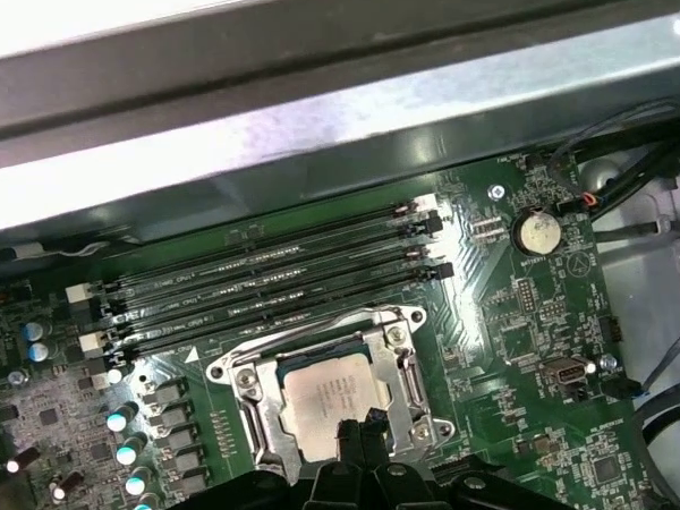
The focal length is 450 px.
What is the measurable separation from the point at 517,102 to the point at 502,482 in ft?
0.294

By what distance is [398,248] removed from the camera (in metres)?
0.208

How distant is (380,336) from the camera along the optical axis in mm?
204

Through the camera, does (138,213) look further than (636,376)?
No

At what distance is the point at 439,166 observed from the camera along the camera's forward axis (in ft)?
0.679

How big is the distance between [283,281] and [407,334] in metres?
0.062

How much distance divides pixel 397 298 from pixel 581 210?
9.9 cm

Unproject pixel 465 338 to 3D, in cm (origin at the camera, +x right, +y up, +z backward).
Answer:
(6.0, -4.0, -21.6)

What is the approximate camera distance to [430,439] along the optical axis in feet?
0.683

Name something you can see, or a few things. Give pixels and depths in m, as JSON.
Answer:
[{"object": "motherboard socket", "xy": [249, 408], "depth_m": 0.199}]

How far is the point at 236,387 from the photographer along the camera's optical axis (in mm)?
199

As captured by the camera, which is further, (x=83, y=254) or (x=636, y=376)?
(x=636, y=376)

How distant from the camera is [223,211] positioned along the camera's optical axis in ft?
0.582

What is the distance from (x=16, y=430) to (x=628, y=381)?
284 mm

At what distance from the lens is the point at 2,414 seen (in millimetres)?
191

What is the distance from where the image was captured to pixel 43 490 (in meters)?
0.194

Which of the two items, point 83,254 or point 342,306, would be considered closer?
point 83,254

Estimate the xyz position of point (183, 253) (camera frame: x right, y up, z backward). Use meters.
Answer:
(-0.071, 0.001, -0.200)
